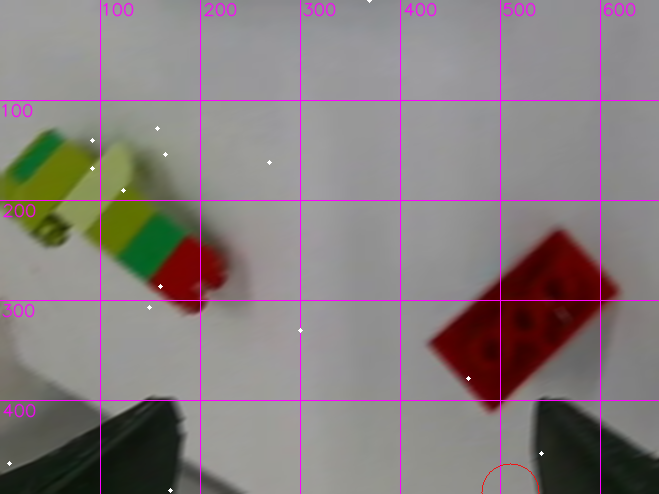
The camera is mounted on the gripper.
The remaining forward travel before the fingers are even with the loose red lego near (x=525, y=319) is 80 mm.
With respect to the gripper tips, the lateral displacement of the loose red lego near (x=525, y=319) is 55 mm to the right.
